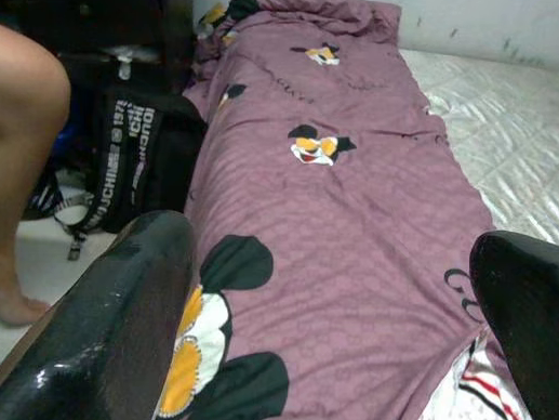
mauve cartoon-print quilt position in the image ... column 337, row 207
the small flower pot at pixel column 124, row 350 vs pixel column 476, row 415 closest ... Not in this picture.
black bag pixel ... column 137, row 157
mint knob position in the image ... Not in frame.
